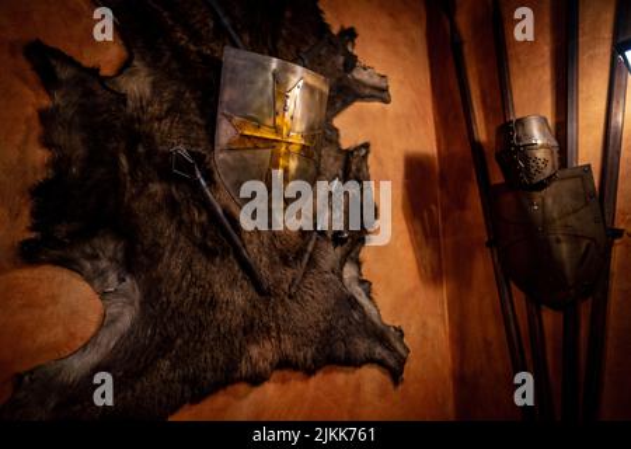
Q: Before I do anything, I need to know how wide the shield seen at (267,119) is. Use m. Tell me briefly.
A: Just about 0.43 m.
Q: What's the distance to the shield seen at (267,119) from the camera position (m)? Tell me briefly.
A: 1.76 m.
